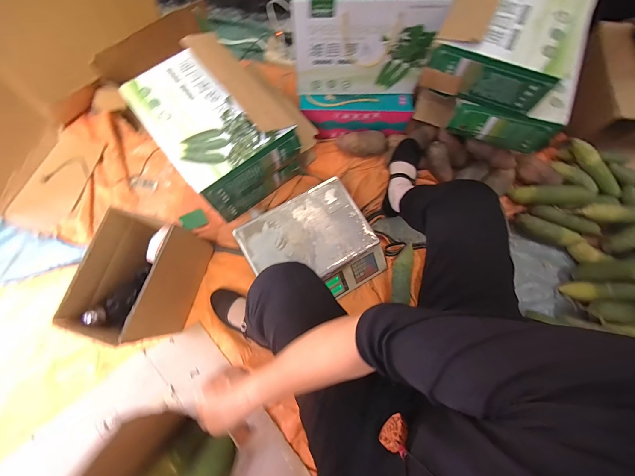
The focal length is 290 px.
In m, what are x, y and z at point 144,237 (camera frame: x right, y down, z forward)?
(-0.427, -0.001, 0.711)

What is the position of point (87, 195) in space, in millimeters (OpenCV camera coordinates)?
(-706, -132, 885)

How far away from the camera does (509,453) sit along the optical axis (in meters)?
0.171

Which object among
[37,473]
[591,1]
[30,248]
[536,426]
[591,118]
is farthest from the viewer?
[591,118]

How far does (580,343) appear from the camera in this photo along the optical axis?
7.74 inches

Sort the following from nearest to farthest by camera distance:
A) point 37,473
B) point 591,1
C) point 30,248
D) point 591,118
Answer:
point 591,1 < point 37,473 < point 30,248 < point 591,118

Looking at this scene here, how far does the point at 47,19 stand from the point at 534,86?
1.250 m

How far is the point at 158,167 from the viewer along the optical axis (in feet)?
3.097

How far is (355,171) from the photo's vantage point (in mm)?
943

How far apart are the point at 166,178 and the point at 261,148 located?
0.464 m

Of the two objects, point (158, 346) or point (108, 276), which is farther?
point (158, 346)

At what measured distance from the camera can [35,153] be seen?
89.6cm

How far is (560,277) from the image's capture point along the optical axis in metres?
0.897

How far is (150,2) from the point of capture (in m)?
0.929

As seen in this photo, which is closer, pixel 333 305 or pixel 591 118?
pixel 333 305

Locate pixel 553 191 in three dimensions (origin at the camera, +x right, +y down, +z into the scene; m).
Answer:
(0.715, -0.142, 0.875)

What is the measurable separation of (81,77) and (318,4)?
79.4 cm

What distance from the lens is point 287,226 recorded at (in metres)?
0.789

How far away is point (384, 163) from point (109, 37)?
0.953 m

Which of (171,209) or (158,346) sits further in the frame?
(171,209)

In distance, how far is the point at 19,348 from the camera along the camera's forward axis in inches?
30.90

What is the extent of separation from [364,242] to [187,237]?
44.6 cm

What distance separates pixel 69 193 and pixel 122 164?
171 millimetres
